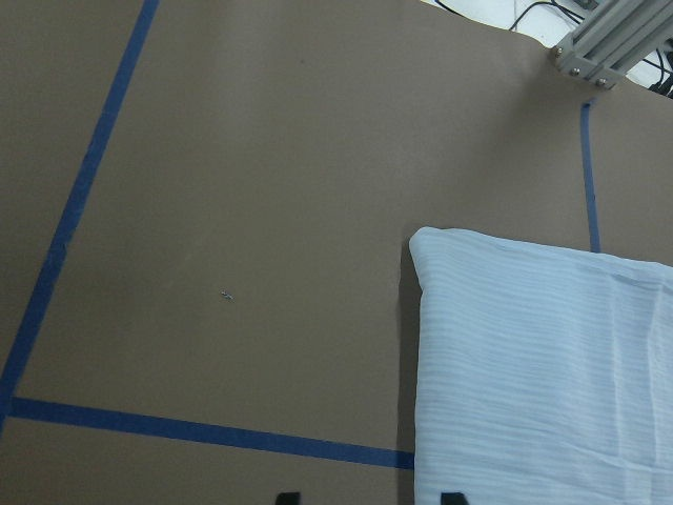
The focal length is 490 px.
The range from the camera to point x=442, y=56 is 17.5 in.
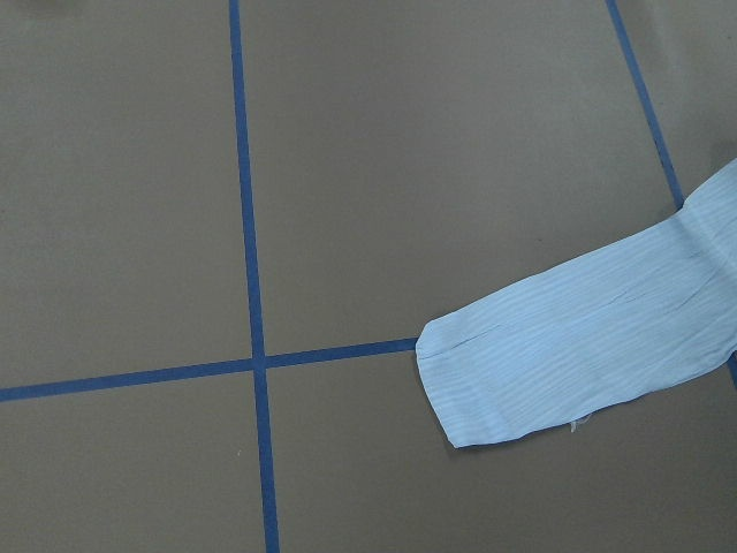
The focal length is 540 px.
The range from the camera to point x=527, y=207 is 19.6 in.
